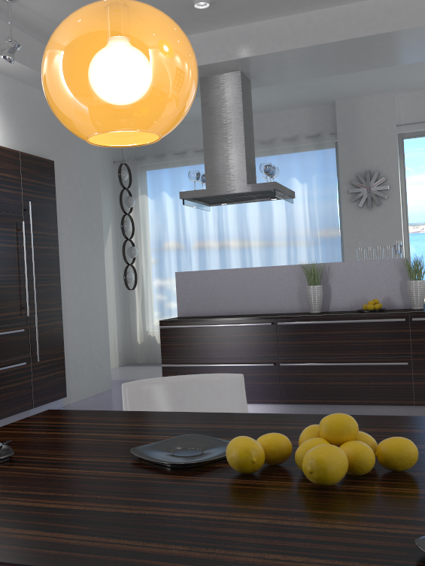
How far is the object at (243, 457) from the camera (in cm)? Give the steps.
Opposite edges: (226, 454), (265, 454)
Physical size ≈ 8.1 cm
Size in pixels = 265 − 226 = 39 px
Focal length ≈ 670 px
Distance = focal length × physical size ÷ size in pixels = 670 × 8.1 ÷ 39 = 139.2 cm
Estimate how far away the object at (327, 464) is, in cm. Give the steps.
Opposite edges: (302, 464), (348, 464)
Physical size ≈ 8.9 cm
Size in pixels = 348 − 302 = 46 px
Distance = focal length × physical size ÷ size in pixels = 670 × 8.9 ÷ 46 = 129.6 cm
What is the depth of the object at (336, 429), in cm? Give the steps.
Opposite edges: (318, 429), (358, 429)
Physical size ≈ 8.4 cm
Size in pixels = 358 − 318 = 40 px
Distance = focal length × physical size ÷ size in pixels = 670 × 8.4 ÷ 40 = 140.7 cm
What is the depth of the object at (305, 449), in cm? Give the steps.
Opposite edges: (297, 466), (325, 439)
Physical size ≈ 7.9 cm
Size in pixels = √((325 − 297)² + (466 − 439)²) = 39 px
Distance = focal length × physical size ÷ size in pixels = 670 × 7.9 ÷ 39 = 135.7 cm
